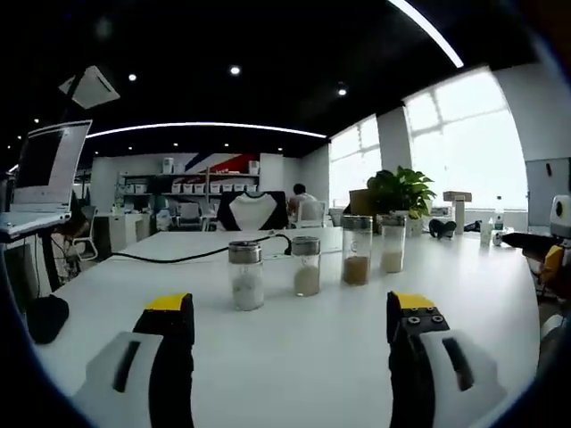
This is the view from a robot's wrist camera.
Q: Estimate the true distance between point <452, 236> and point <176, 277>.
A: 41.8 inches
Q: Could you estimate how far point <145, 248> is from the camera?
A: 19.0 inches
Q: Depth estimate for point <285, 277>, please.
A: 13.9 inches
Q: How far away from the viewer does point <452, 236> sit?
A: 25.7 inches
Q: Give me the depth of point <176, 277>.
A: 11.8 inches
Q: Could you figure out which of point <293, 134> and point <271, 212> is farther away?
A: Point <293, 134>
